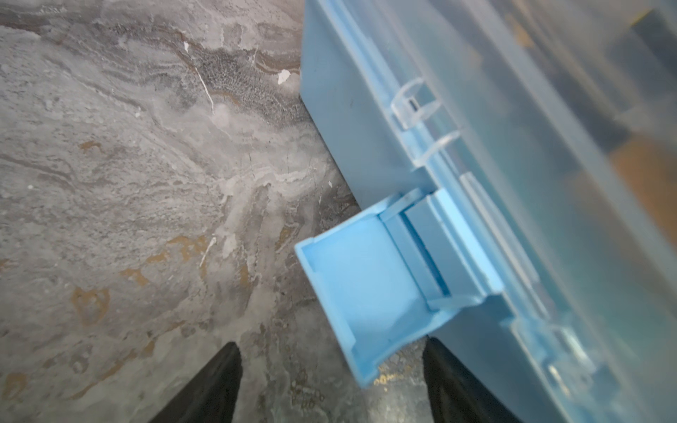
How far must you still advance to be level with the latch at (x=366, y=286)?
Still 10 millimetres.

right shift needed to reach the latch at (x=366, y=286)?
Yes

